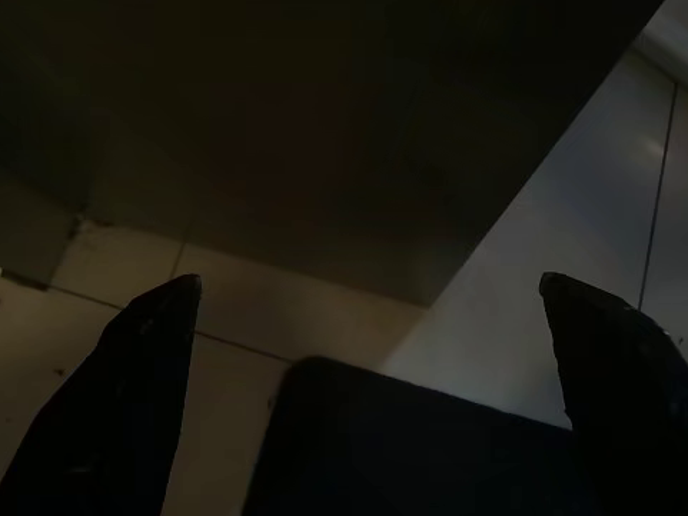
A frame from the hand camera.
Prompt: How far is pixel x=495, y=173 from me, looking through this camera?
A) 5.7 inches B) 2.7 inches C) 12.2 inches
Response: C

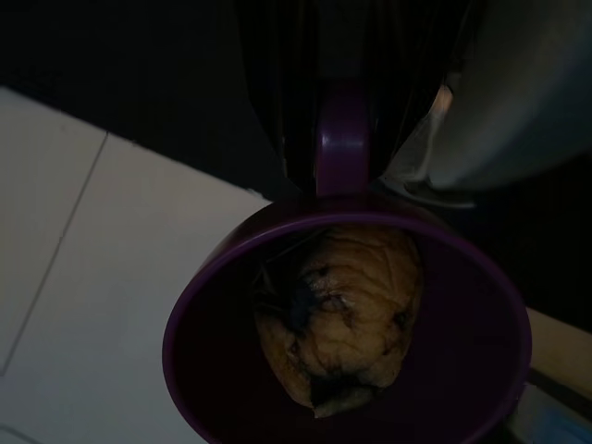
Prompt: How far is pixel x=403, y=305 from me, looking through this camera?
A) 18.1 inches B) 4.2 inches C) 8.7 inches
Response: B

